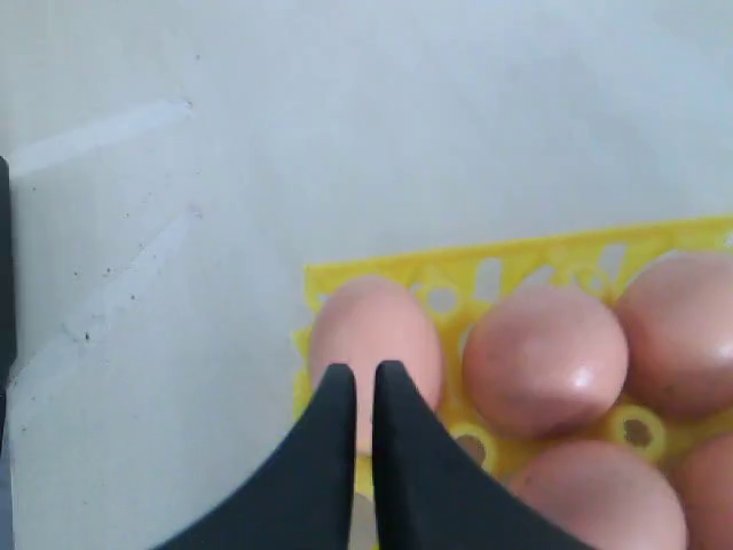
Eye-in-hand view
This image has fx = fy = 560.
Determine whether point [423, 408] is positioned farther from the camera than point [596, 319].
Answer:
No
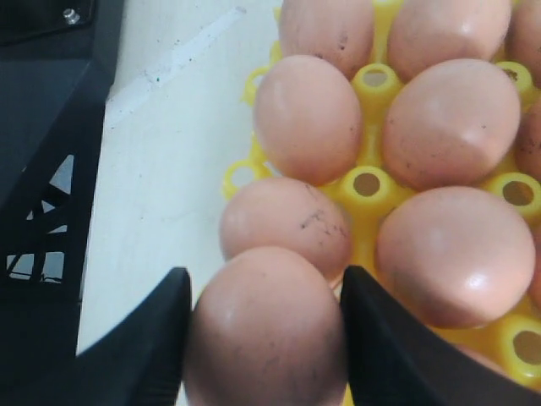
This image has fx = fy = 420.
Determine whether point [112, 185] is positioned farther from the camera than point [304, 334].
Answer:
Yes
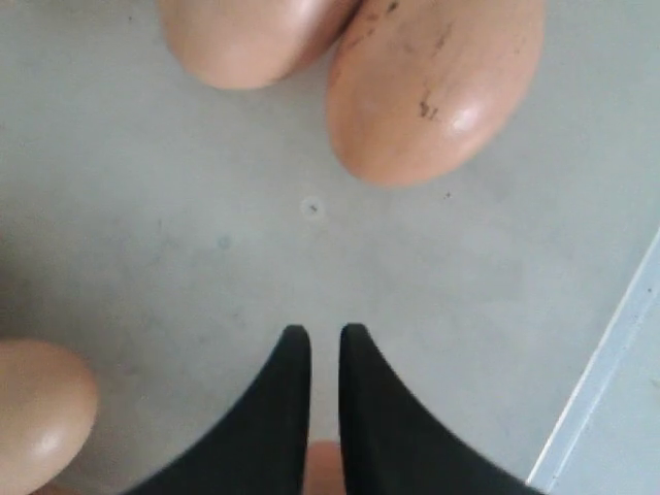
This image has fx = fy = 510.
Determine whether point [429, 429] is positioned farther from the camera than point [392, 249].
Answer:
No
